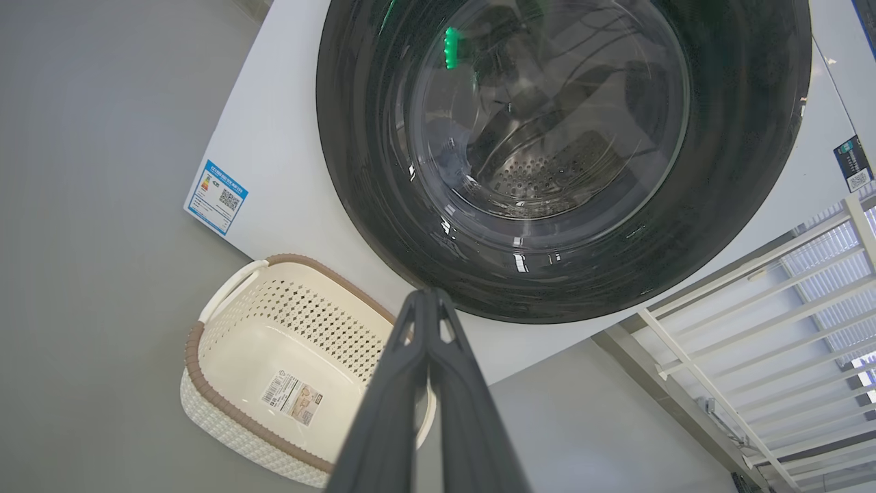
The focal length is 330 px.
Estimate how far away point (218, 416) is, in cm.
28.8
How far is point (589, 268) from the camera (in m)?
0.397
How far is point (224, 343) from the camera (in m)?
0.431
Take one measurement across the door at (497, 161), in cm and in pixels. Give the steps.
Actual size ≈ 45.5 cm
Edges: (326, 161), (785, 161)
Size in pixels = 785 - 326 = 459 px
